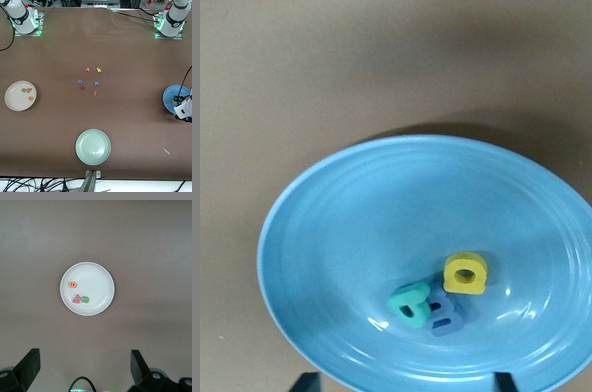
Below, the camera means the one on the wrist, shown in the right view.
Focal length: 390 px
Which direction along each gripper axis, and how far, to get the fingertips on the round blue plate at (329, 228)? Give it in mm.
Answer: 46mm to the left; 65mm up; 54mm forward
